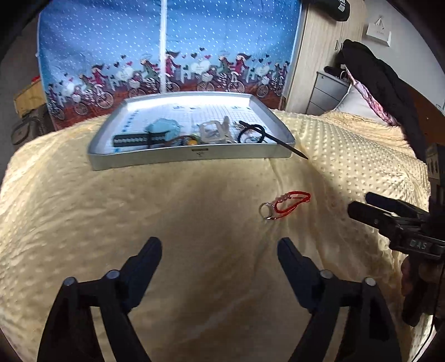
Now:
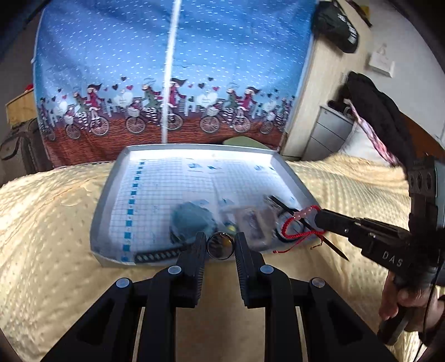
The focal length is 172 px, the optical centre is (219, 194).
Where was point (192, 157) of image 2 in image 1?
[178, 103]
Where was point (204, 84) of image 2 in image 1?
[196, 54]
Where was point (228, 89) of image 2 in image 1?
[219, 56]
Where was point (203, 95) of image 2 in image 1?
[196, 63]
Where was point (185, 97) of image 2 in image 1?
[180, 66]
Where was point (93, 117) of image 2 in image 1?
[99, 93]
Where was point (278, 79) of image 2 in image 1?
[268, 45]
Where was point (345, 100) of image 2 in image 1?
[341, 66]
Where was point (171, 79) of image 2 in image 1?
[166, 53]
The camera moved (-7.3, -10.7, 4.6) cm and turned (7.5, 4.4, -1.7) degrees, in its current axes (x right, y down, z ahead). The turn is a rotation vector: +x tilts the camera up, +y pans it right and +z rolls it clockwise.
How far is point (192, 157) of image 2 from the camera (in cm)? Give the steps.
In image 1: (178, 103)
Lens distortion: too large to triangulate
Depth ~ 35.8 cm
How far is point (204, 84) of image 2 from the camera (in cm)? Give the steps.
In image 1: (196, 54)
Lens distortion: too large to triangulate
Depth ~ 64.2 cm
